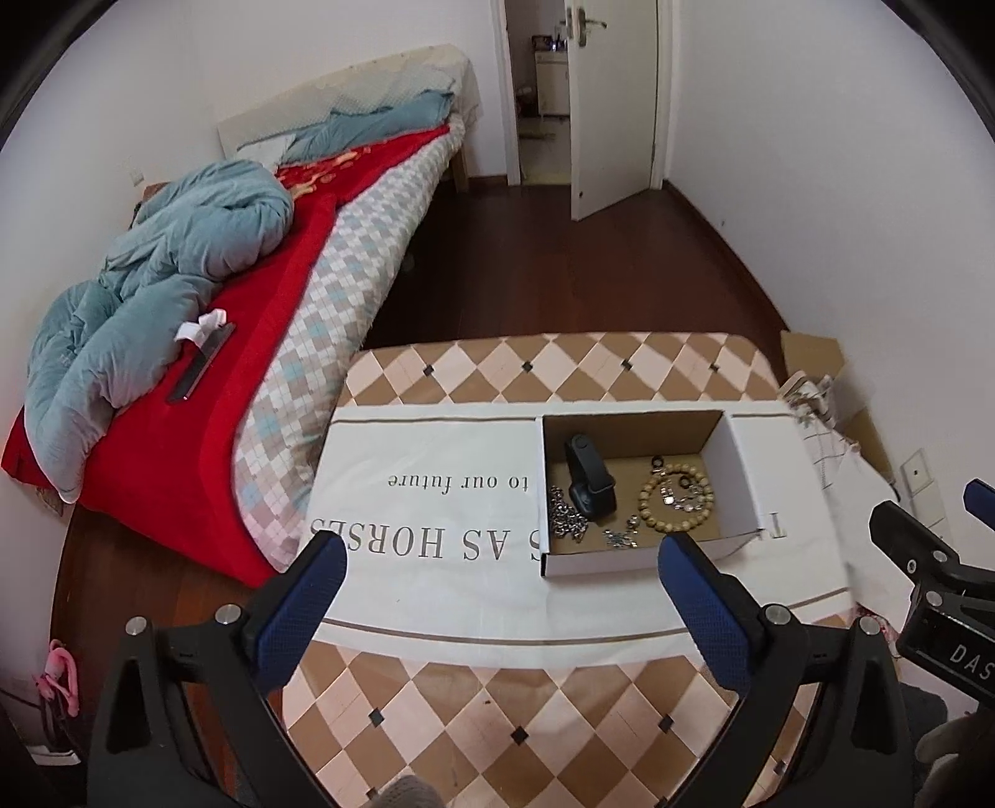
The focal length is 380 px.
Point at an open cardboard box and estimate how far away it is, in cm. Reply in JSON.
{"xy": [740, 479], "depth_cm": 28.1}
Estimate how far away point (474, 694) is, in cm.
25.3
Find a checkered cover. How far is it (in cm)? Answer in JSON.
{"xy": [498, 715], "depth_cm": 24.1}
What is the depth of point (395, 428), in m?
0.418
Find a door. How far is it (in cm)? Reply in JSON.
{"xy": [613, 106], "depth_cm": 126.1}
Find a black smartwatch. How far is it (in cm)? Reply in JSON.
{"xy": [591, 476], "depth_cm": 31.1}
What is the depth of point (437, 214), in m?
1.778
